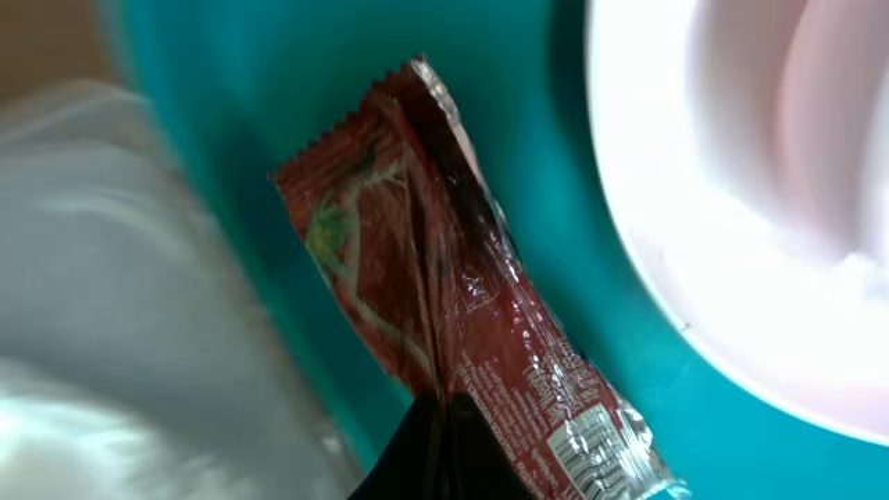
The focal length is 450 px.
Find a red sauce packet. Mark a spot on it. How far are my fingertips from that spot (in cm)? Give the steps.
Where the fingertips would meet: at (441, 411), depth: about 9.5 cm
Red sauce packet: at (396, 217), depth: about 9.5 cm
Forward = object depth - fingertip depth = 9.5 - 9.5 = 0.0 cm
Right of the fingertips: about -0.9 cm
Down from the fingertips: about -4.1 cm
Distance = sqrt(forward^2 + right^2 + down^2) = sqrt(0.0^2 + (-0.9)^2 + (-4.1)^2) = 4.2 cm
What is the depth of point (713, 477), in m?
0.15
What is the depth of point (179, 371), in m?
0.15
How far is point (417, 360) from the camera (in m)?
0.10
